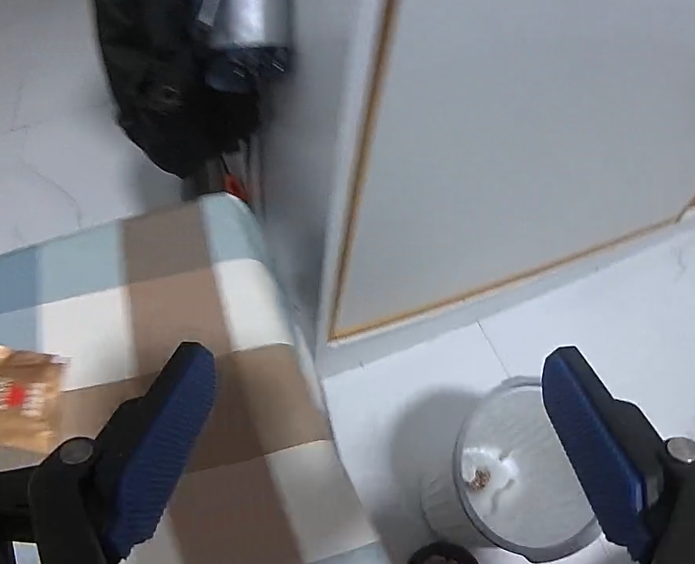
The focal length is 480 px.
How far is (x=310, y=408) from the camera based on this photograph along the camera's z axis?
0.26 meters

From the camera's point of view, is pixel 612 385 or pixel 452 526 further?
pixel 612 385

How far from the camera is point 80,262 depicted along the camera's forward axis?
0.29 m

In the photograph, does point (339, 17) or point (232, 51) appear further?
point (232, 51)

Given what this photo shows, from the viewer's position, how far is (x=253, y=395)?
0.853 ft

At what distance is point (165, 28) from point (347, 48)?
19.8 centimetres

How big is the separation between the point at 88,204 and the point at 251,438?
0.78 m

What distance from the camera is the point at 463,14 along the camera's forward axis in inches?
10.40

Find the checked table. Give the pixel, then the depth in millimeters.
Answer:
(189, 274), 296 millimeters

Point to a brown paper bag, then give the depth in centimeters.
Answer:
[20,400], 23.4 centimeters

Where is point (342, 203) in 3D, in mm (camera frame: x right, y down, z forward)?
(-4, -62, 382)

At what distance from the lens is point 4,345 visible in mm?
252

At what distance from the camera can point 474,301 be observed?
69.8cm

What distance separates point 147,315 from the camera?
0.913 feet

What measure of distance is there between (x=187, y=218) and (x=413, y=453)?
497 millimetres

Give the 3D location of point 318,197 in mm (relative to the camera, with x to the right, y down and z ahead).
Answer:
(-25, -73, 410)

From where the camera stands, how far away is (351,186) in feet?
1.21

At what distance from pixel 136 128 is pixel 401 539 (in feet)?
1.98

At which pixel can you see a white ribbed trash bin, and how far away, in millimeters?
(507, 478), 607 millimeters

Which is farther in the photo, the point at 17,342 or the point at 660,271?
the point at 660,271
